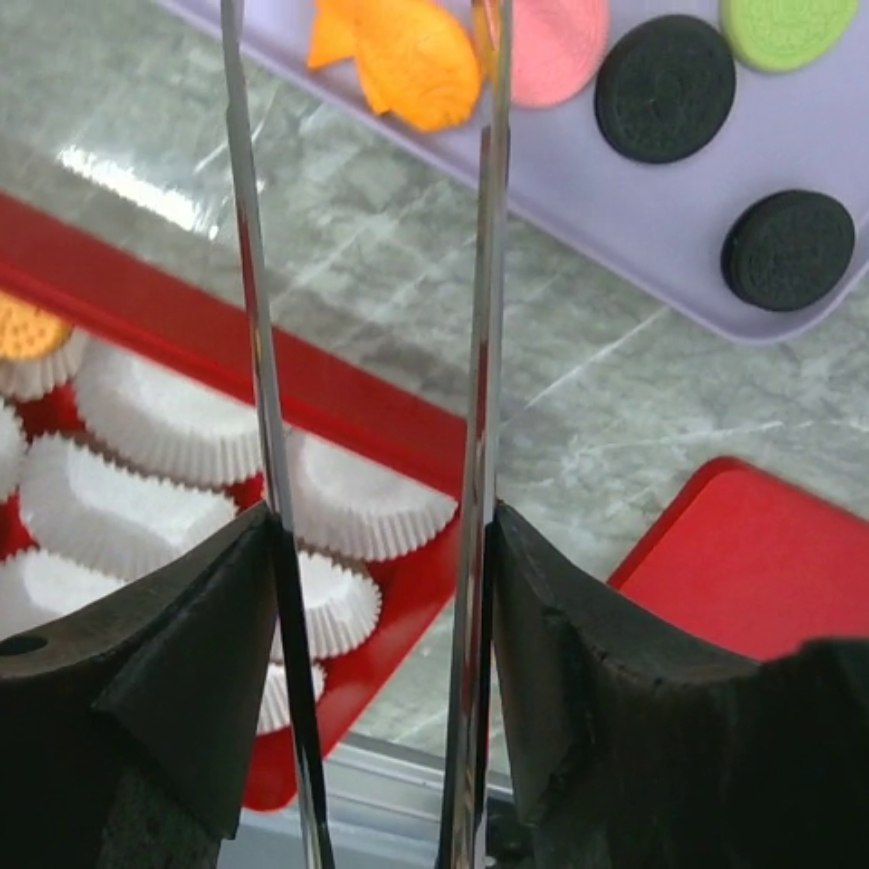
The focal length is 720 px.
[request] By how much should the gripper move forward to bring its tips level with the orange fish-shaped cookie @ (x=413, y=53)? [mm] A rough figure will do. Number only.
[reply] 150
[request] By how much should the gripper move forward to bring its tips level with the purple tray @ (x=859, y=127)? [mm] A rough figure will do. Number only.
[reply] 169
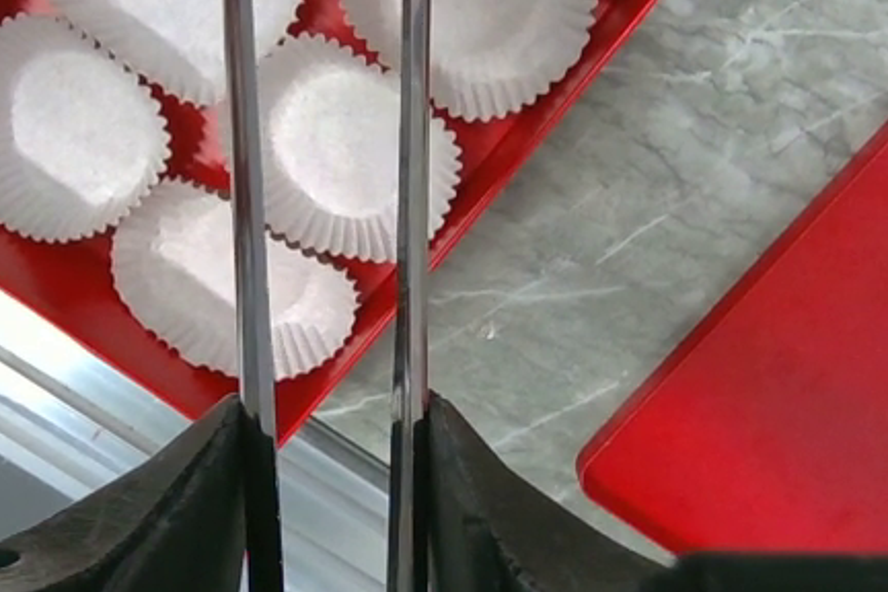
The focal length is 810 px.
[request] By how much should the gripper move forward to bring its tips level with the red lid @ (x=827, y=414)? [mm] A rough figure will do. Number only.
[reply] 93
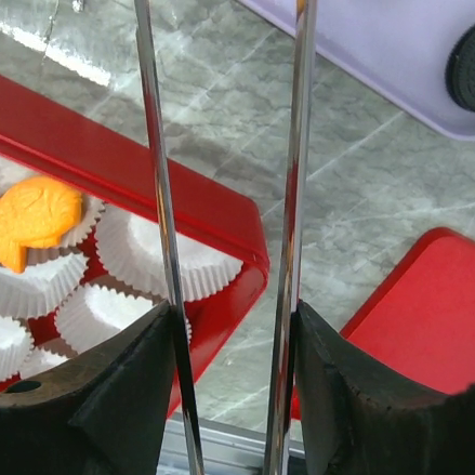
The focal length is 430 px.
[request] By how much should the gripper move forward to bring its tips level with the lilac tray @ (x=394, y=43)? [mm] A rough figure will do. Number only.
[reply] 129
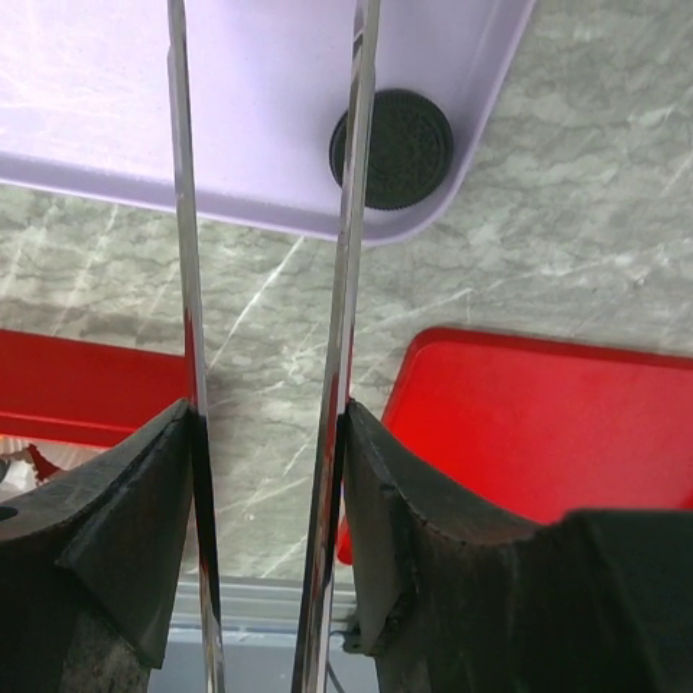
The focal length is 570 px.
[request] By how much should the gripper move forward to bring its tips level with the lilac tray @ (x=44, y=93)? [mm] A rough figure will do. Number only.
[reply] 124
